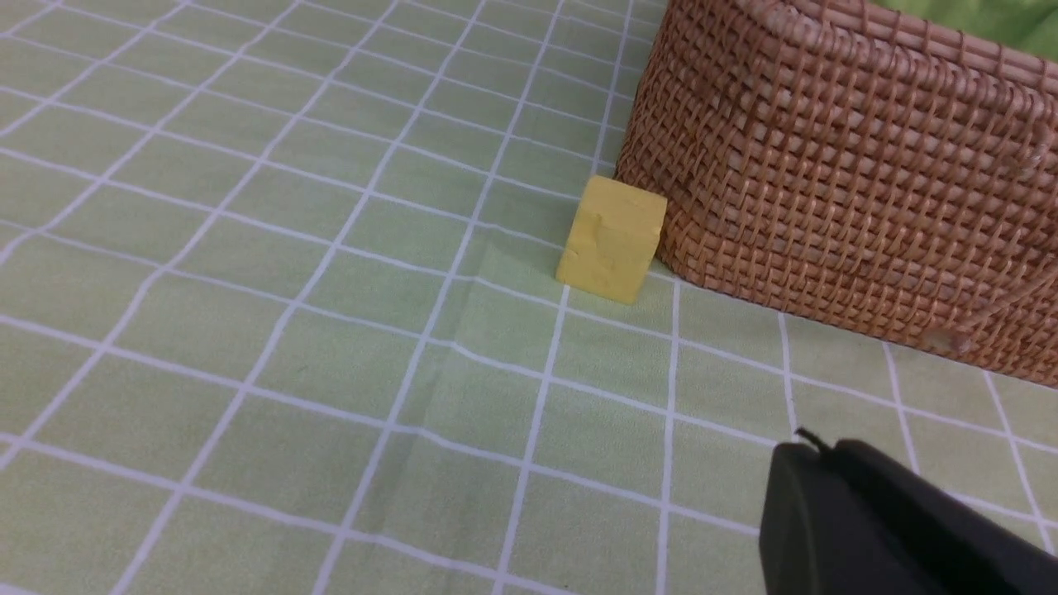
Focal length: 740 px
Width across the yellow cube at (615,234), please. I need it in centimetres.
My estimate is 3.4 cm.
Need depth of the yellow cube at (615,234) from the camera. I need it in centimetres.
The camera is 29.1 cm from the yellow cube at (615,234).
